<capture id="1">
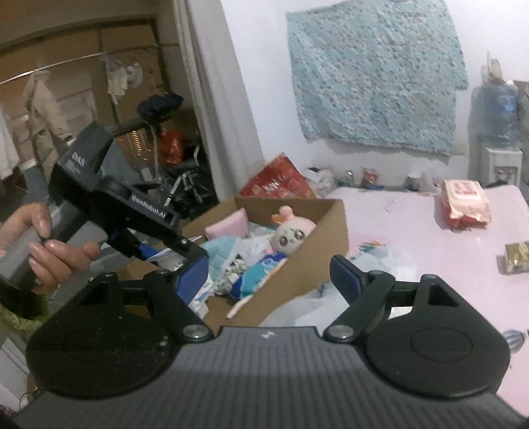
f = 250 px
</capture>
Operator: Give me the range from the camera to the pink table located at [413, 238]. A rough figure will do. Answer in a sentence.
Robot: From the viewpoint of this photo, the pink table located at [413, 238] is 537 mm away.
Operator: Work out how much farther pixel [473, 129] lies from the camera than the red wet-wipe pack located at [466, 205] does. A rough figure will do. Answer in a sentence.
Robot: Along the optical axis, pixel [473, 129] is offset behind the red wet-wipe pack located at [466, 205] by 655 mm.
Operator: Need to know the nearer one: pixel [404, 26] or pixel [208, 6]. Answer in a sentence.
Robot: Looking at pixel [404, 26] and pixel [208, 6], the camera sits closer to pixel [404, 26].
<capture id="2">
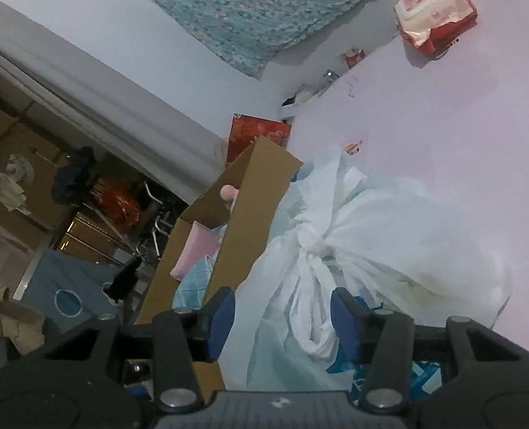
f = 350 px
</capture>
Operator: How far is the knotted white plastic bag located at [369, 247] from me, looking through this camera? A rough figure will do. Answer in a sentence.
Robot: The estimated depth of the knotted white plastic bag located at [369, 247] from the camera is 217 mm.
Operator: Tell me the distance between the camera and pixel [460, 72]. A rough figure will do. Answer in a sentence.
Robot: Relative to the camera, pixel [460, 72] sits at a depth of 382 mm.
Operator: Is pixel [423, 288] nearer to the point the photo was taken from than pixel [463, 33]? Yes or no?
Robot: Yes
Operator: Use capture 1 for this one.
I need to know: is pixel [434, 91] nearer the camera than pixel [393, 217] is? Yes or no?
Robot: No
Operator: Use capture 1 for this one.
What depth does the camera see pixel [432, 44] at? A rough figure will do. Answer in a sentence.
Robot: The camera sees pixel [432, 44] at a depth of 1040 mm.
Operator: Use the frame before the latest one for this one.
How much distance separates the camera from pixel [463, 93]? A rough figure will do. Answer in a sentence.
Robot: The picture puts pixel [463, 93] at a depth of 1067 mm.
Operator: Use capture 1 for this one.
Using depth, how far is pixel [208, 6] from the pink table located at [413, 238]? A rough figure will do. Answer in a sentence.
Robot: The distance from pixel [208, 6] to the pink table located at [413, 238] is 2057 mm.
